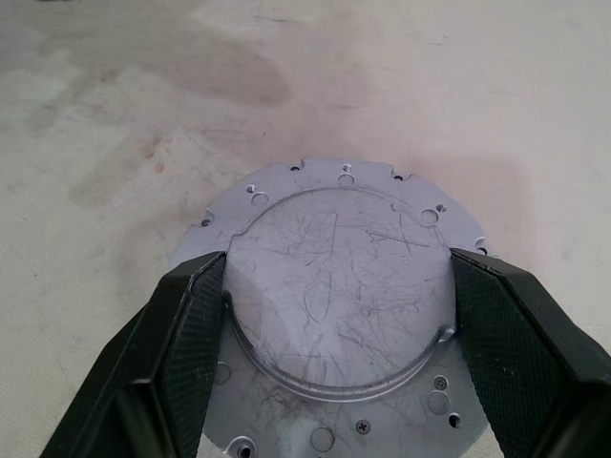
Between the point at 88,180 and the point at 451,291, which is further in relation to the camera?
the point at 88,180

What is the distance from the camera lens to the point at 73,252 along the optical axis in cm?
13.2

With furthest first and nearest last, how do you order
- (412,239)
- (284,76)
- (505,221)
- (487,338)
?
(284,76) > (505,221) > (412,239) > (487,338)

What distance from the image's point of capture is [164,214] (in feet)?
0.46

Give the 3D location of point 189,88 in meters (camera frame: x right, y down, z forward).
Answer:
(-0.050, -0.064, 0.172)

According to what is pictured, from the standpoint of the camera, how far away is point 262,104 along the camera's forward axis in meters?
0.17

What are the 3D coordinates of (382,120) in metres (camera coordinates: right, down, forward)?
(0.035, -0.046, 0.161)

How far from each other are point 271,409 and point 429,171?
0.11 meters

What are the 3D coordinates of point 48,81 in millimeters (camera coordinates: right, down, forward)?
(-117, -69, 173)

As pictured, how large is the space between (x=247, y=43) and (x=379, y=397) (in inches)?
6.66

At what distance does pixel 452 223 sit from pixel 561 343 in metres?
0.05

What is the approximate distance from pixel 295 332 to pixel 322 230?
2.9 centimetres

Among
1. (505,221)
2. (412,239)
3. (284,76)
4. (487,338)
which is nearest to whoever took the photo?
(487,338)

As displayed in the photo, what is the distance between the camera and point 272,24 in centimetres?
19.0

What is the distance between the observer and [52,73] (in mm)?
175

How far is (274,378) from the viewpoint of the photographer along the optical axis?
86 mm

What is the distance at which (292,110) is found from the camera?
16.5cm

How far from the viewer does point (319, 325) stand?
0.09m

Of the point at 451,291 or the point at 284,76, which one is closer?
the point at 451,291

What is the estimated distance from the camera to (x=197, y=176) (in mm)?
150

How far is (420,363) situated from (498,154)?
103mm

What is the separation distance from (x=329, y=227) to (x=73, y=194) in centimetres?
10.4
